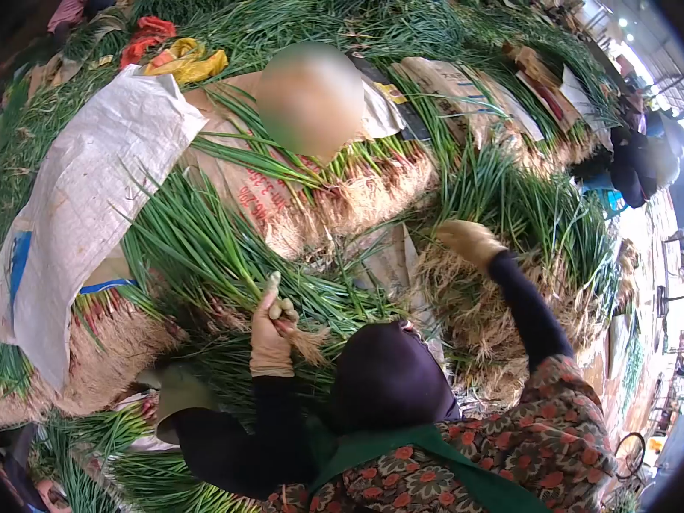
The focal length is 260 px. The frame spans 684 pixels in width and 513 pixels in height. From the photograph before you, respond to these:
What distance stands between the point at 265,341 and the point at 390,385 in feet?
0.68

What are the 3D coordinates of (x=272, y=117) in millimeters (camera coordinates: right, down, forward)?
(-172, -350, 579)

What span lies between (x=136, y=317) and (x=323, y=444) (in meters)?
0.45

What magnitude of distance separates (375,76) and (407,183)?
0.46 metres

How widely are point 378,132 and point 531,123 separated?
3.007 ft

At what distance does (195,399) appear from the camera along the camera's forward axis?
0.43 metres

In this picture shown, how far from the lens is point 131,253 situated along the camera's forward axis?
0.45m

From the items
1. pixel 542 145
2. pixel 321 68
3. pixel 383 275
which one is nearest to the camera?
pixel 321 68

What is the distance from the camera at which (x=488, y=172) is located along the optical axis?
0.70 metres

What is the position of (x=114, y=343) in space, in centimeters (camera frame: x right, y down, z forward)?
(-46.7, 18.0, 36.6)

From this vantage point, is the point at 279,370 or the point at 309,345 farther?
the point at 309,345

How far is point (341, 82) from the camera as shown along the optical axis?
58.7 centimetres

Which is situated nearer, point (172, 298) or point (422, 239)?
point (172, 298)

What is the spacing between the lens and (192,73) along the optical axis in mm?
659

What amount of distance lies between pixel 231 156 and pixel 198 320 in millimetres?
409

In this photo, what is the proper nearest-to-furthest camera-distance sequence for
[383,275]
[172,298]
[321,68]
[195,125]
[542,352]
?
[542,352] → [195,125] → [172,298] → [321,68] → [383,275]

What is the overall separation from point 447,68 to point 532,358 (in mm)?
1008

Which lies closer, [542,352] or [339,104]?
[542,352]

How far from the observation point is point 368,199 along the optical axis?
0.63 m

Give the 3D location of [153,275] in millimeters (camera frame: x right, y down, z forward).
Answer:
(-440, 43, 497)

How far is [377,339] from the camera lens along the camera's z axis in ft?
0.93

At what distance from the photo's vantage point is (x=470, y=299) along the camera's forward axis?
0.70 metres

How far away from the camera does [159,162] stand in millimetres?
451
